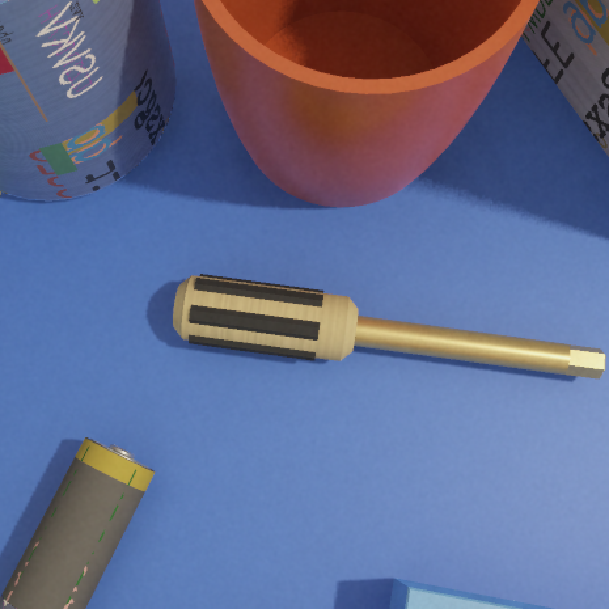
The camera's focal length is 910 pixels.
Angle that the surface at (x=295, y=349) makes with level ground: 53 deg
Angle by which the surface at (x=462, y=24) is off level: 84 deg
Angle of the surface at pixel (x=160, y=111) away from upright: 0 deg
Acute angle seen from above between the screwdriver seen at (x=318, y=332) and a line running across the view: 8 deg
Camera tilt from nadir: 13 deg
